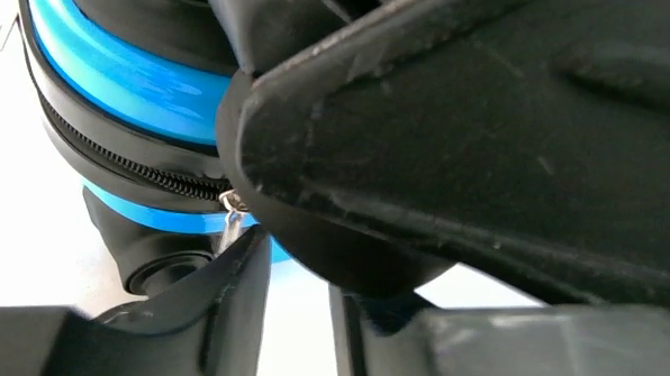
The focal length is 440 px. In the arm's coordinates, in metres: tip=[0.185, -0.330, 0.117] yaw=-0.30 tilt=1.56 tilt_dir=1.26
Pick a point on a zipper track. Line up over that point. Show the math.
Zipper track: at (206, 189)
Spot straight below the gripper: (239, 338)
Error right in the image ≈ -0.032 m
Error up in the image ≈ 0.005 m
Image right, in the arm's axes = (cos(yaw), sin(yaw)) = (cos(-0.30), sin(-0.30)) = (0.955, -0.296)
Image up, in the arm's axes = (-sin(yaw), cos(yaw)) = (0.296, 0.955)
Move = error right × image right + error up × image up = -0.032 × (0.955, -0.296) + 0.005 × (0.296, 0.955) = (-0.029, 0.014) m
Goal = tip + move = (0.185, -0.330) + (-0.029, 0.014) = (0.156, -0.316) m
Distance to move = √((-0.029)² + 0.014²) = 0.032 m
Lined up before the move (within 0.02 m)? 0.032 ≥ 0.02, so no
